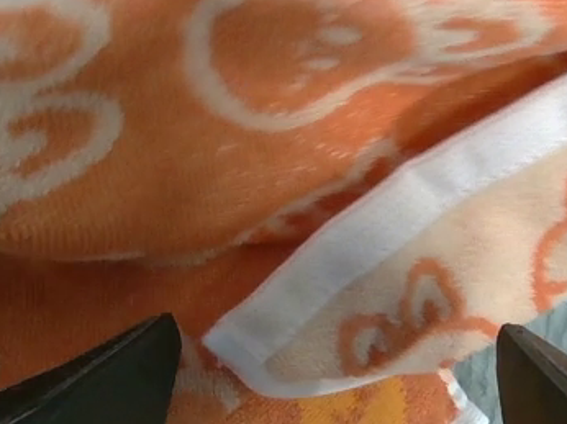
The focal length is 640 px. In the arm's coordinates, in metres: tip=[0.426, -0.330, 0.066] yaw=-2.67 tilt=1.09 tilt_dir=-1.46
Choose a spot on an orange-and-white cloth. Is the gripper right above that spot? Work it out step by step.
Orange-and-white cloth: at (353, 154)
Where the gripper would land: (329, 336)
Error right in the picture ≈ 0.001 m
Error up in the picture ≈ 0.042 m
Picture right, in the arm's axes = (cos(yaw), sin(yaw)) = (cos(-2.67), sin(-2.67)) = (-0.891, -0.454)
Picture up, in the arm's axes = (-sin(yaw), cos(yaw)) = (0.454, -0.891)
Move = error right × picture right + error up × picture up = 0.001 × (-0.891, -0.454) + 0.042 × (0.454, -0.891) = (0.018, -0.038) m
Target = tip + move = (0.426, -0.330) + (0.018, -0.038) = (0.444, -0.368) m
Distance to move = √(0.018² + (-0.038)²) = 0.042 m
Lined up (within 0.02 m)? 0.042 ≥ 0.02, so no
